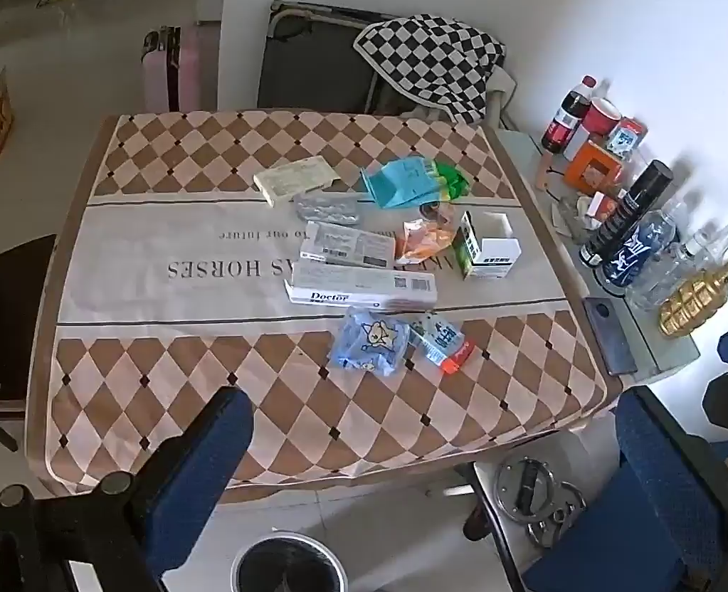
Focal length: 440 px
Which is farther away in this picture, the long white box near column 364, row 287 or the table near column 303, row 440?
The long white box.

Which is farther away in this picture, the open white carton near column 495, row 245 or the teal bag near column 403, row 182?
The teal bag.

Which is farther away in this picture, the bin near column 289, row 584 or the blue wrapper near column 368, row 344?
The bin.

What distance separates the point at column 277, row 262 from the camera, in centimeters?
About 63.7 centimeters.

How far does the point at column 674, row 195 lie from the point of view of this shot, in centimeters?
About 66.3 centimeters.

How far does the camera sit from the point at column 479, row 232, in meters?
About 0.670 meters.

